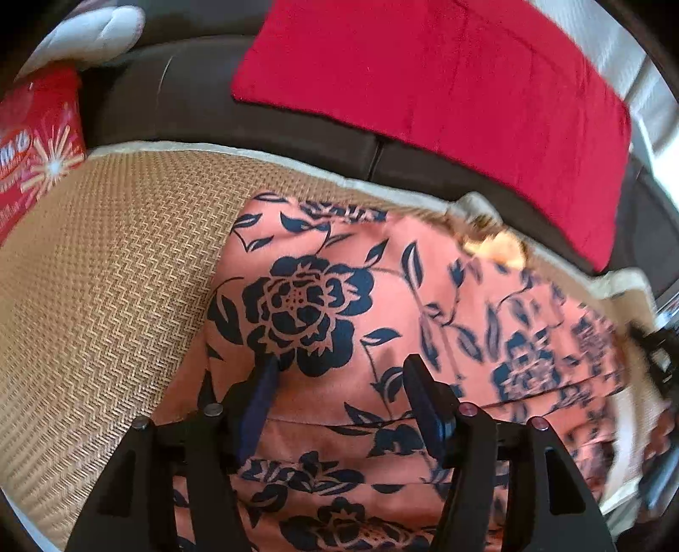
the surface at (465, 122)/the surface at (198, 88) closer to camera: surface at (198, 88)
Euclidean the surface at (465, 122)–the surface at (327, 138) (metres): 0.238
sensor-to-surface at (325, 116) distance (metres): 0.340
